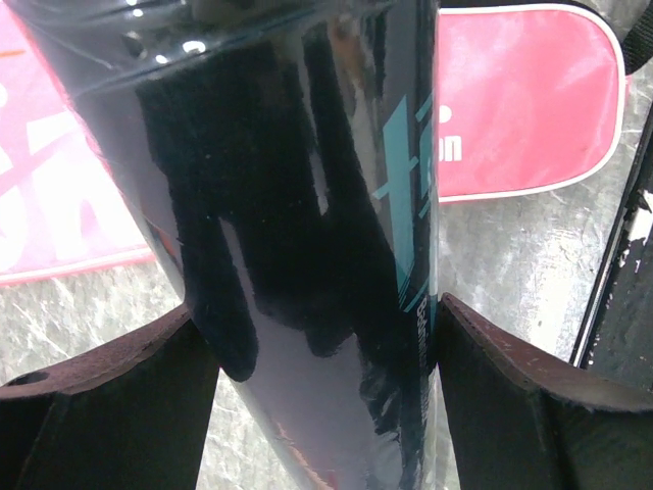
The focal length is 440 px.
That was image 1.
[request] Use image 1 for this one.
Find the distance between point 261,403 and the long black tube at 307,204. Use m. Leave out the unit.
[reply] 0.068
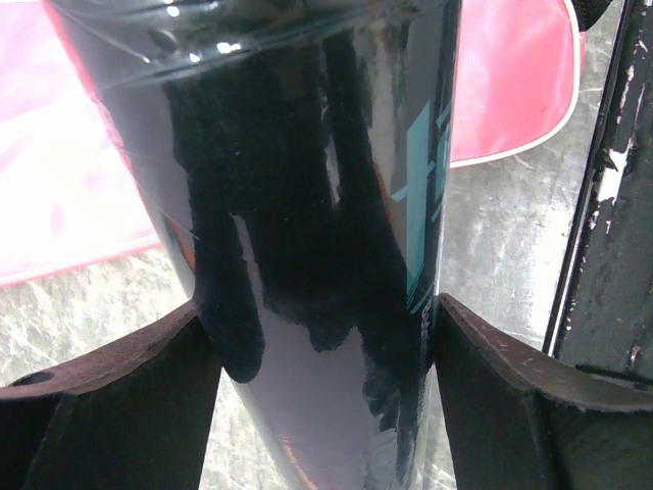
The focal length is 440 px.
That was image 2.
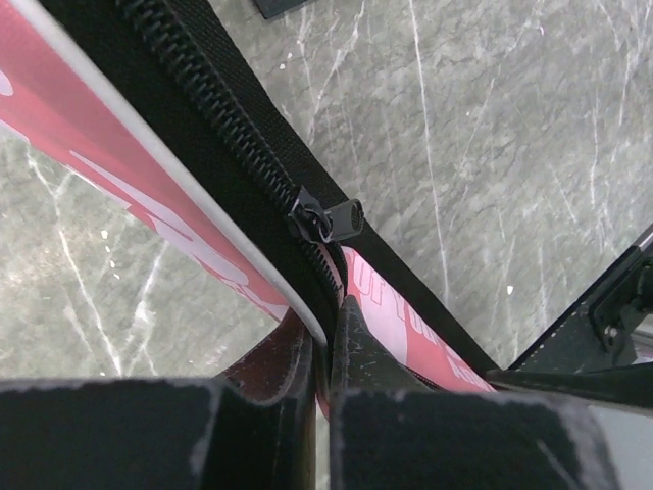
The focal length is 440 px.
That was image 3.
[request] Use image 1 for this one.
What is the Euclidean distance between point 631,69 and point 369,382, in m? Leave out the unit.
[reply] 0.236
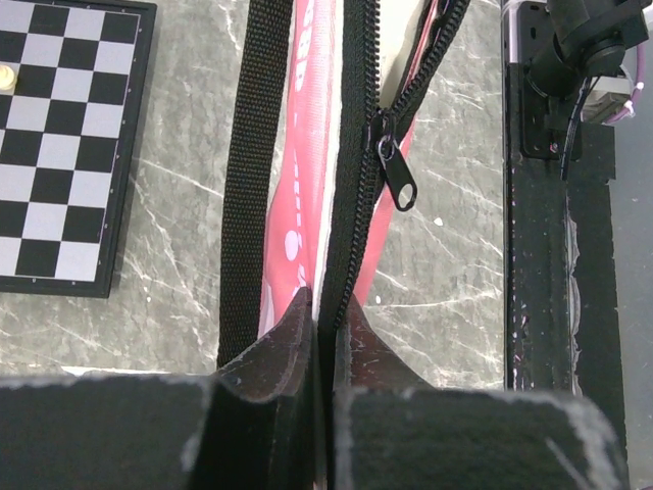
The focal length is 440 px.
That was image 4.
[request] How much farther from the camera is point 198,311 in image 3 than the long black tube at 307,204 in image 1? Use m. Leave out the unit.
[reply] 0.249
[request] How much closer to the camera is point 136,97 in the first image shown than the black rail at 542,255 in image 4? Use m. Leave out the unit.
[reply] 0.398
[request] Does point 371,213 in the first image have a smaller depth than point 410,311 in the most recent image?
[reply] yes
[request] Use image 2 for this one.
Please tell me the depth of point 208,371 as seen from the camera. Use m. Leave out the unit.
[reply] 0.126
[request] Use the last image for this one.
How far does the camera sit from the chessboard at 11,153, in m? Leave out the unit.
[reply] 0.443
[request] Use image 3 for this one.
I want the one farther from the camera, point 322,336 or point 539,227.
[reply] point 539,227
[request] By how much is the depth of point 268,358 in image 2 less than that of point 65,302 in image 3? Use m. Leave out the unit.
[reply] 0.184
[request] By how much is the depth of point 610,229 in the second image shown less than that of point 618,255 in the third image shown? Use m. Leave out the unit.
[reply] 0.256
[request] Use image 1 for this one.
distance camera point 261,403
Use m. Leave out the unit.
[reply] 0.120
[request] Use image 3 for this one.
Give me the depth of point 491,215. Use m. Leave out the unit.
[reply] 0.425
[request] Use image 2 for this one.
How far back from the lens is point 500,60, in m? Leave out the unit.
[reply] 0.237
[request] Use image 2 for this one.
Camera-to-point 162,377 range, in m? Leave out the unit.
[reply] 0.097
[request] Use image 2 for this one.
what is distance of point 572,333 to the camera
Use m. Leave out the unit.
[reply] 0.264
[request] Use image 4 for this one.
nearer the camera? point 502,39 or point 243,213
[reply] point 243,213
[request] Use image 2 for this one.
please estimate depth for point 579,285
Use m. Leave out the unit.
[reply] 0.260
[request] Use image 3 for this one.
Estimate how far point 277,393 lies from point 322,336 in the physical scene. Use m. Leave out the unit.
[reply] 0.035
